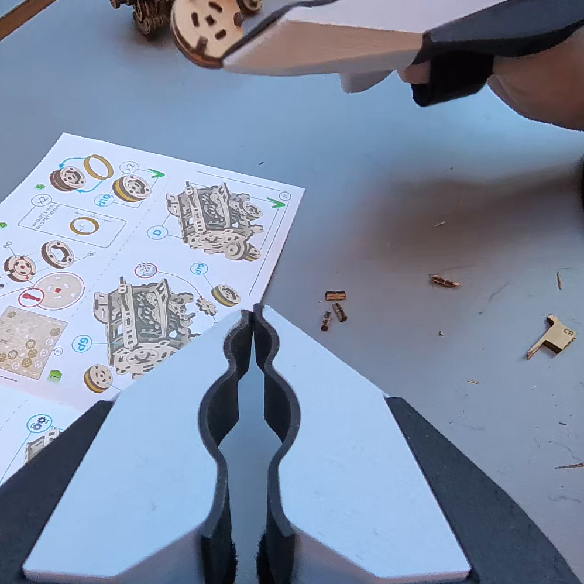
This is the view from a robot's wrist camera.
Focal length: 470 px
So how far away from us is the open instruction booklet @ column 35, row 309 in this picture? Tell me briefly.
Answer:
Measured from the camera, the open instruction booklet @ column 35, row 309 is 191 mm away.
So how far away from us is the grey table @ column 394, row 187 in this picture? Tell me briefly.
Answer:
Measured from the camera, the grey table @ column 394, row 187 is 270 mm away.
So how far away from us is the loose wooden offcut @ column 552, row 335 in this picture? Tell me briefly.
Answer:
Measured from the camera, the loose wooden offcut @ column 552, row 335 is 211 mm away.
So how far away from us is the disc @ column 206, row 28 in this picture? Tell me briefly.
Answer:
Measured from the camera, the disc @ column 206, row 28 is 171 mm away.
